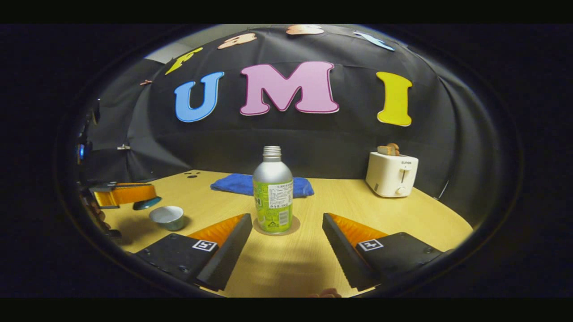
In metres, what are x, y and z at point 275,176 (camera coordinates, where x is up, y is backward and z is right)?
(-0.003, -0.207, -0.010)

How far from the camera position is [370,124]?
0.445m

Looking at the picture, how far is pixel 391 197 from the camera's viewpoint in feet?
1.177

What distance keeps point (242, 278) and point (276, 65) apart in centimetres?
69.1

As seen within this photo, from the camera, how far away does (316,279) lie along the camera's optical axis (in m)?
0.137

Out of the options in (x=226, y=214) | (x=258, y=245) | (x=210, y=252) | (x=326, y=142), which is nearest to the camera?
(x=210, y=252)

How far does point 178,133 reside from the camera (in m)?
0.614

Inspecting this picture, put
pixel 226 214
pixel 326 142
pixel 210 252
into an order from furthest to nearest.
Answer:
pixel 326 142
pixel 226 214
pixel 210 252

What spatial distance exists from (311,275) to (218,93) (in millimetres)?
719

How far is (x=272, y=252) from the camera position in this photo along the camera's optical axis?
0.196m

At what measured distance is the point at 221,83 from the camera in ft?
1.550

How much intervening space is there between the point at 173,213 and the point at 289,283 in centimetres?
27.2

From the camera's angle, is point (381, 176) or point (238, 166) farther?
point (238, 166)

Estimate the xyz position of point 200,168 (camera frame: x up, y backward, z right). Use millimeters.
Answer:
(40, -678, -430)

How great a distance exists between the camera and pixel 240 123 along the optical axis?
540 mm

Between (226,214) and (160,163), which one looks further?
(160,163)

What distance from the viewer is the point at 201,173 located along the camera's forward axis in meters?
0.646

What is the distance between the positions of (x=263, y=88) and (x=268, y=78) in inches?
2.00

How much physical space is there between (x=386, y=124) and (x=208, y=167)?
2.676 ft

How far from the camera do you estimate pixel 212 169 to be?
0.664 metres

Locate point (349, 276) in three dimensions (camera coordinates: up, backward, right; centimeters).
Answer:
(-7.3, -6.4, 4.3)

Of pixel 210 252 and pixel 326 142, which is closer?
pixel 210 252

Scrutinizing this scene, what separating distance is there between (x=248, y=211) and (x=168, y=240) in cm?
25.8
